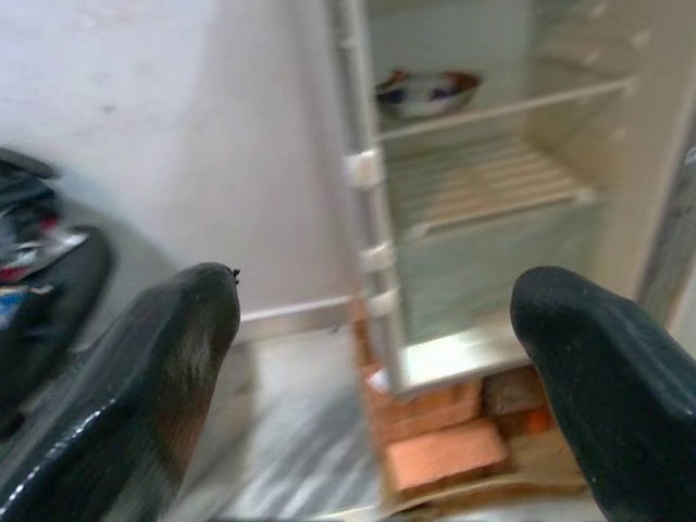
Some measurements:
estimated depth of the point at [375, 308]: 64.6 centimetres
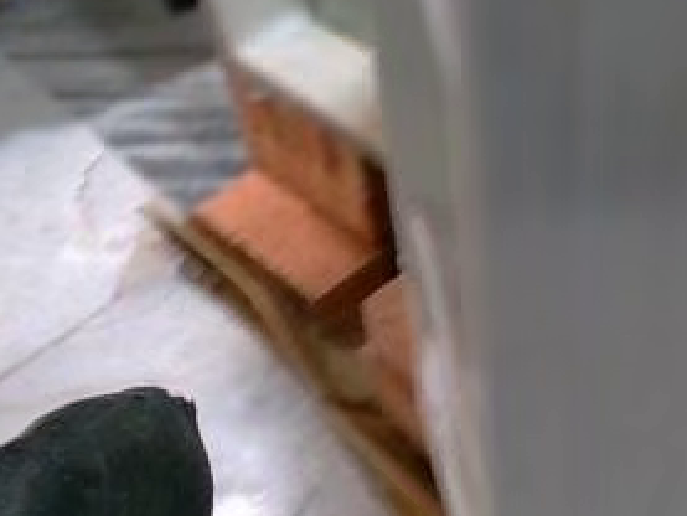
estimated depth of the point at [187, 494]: 9.7 centimetres
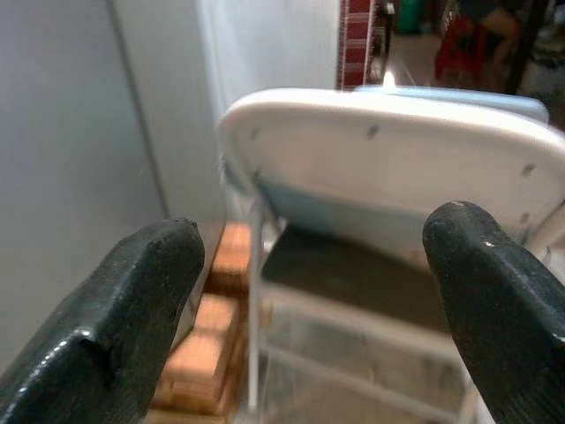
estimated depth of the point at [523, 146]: 27.9 centimetres
